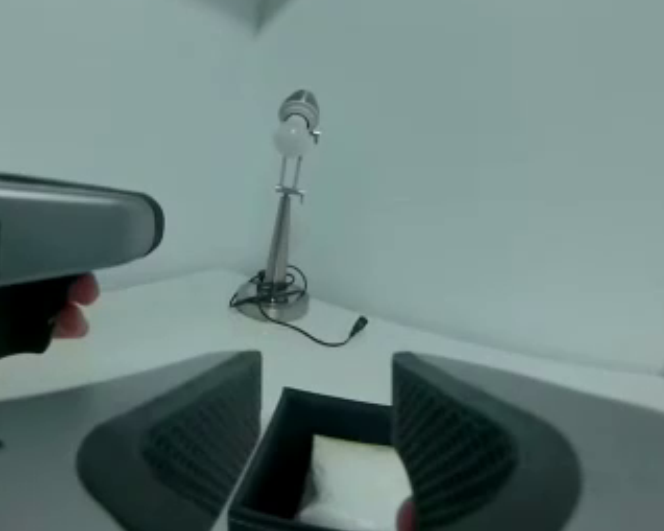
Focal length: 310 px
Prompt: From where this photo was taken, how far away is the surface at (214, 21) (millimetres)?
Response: Looks like 608 mm.

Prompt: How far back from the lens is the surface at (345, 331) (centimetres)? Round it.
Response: Approximately 59 cm.

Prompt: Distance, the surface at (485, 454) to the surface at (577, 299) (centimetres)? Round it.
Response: 59 cm

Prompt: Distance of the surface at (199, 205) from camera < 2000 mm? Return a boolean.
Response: true

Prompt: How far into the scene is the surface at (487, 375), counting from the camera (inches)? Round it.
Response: Roughly 4 in from the viewpoint.

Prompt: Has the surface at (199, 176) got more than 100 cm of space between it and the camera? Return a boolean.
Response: false

